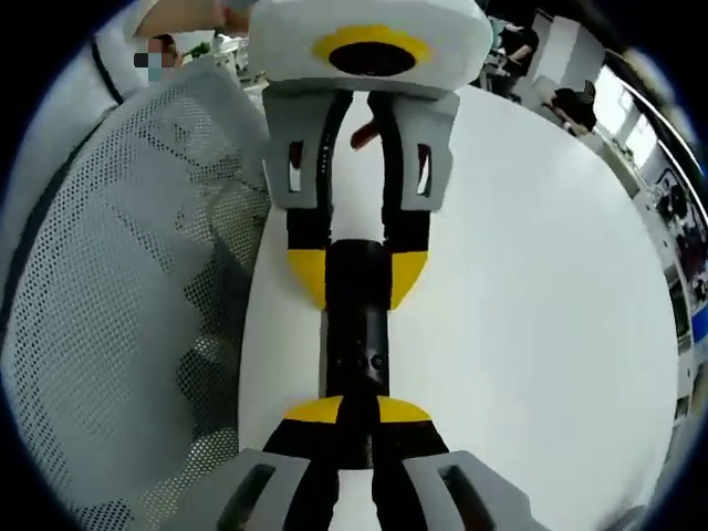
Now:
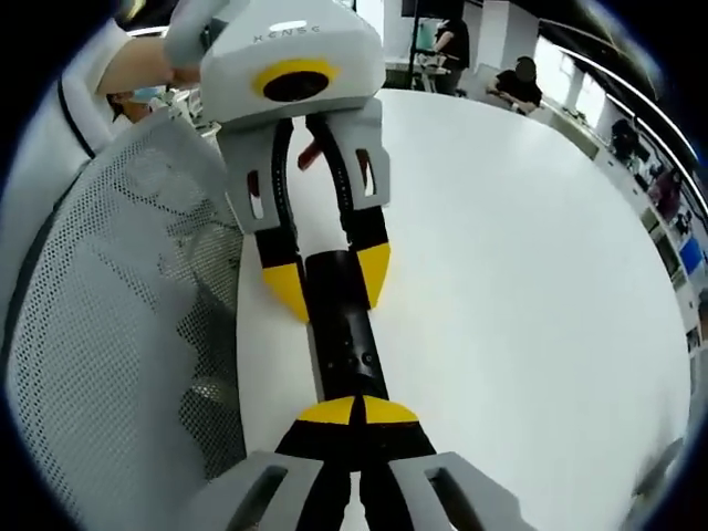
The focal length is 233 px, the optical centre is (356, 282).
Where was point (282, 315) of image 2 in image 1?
[298, 297]
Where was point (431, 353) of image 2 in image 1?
[441, 366]
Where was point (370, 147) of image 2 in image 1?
[434, 145]
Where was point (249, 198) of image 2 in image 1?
[287, 169]
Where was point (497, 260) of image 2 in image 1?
[523, 284]
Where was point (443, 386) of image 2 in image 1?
[443, 401]
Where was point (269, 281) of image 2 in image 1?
[292, 261]
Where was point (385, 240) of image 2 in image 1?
[425, 248]
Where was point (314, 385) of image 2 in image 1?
[318, 377]
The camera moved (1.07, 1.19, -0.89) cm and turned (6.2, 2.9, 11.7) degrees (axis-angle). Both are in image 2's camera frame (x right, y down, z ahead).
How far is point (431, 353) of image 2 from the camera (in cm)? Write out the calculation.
In image 1: (441, 366)
Lens distortion: too large to triangulate
Depth ~ 15.2 cm
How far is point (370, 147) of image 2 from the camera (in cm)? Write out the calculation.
In image 1: (434, 145)
Lens distortion: too large to triangulate
Depth ~ 11.2 cm
